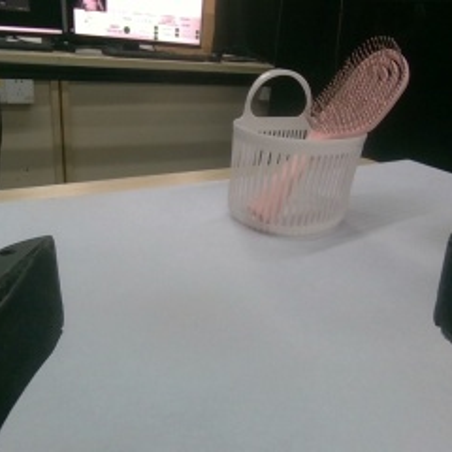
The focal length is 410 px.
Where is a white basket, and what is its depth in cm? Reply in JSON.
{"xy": [290, 177], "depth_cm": 35.5}
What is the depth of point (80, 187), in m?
0.516
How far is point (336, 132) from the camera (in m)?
0.401
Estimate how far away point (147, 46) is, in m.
1.804
